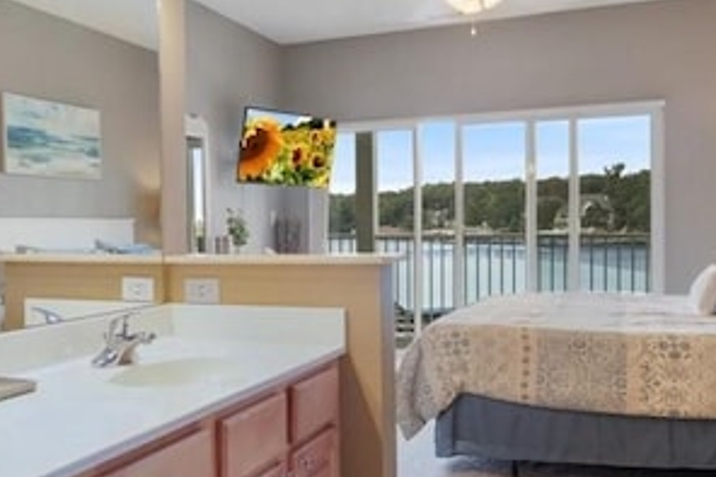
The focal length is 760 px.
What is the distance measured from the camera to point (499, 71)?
6.25 metres

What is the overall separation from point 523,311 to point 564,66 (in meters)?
2.90

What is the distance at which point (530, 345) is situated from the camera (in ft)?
10.9

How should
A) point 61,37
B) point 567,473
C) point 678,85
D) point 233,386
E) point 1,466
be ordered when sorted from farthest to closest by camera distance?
point 678,85 → point 567,473 → point 61,37 → point 233,386 → point 1,466

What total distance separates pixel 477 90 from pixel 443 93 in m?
0.27

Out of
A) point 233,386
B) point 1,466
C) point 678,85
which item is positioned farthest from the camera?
point 678,85

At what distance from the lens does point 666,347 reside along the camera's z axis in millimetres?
3218

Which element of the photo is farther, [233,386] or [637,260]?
[637,260]

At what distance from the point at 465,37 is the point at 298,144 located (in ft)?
5.68

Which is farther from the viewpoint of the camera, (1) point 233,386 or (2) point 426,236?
(2) point 426,236

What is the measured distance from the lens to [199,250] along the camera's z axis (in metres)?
2.83

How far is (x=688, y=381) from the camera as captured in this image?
319cm

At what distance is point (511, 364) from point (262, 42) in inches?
159

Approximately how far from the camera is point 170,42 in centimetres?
247

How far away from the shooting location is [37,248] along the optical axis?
1.84 metres

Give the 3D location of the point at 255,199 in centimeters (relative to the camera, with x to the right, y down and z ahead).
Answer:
(-84, -31, 600)

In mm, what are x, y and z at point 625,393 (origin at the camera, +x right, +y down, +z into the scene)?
(1054, 624, 3220)

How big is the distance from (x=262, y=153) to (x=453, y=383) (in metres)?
2.38

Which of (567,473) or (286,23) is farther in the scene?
(286,23)

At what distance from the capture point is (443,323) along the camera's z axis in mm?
3498

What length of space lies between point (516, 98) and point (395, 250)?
5.20 feet

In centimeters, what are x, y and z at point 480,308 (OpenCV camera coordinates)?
(60, 36, 395)

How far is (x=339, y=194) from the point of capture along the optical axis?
22.0ft
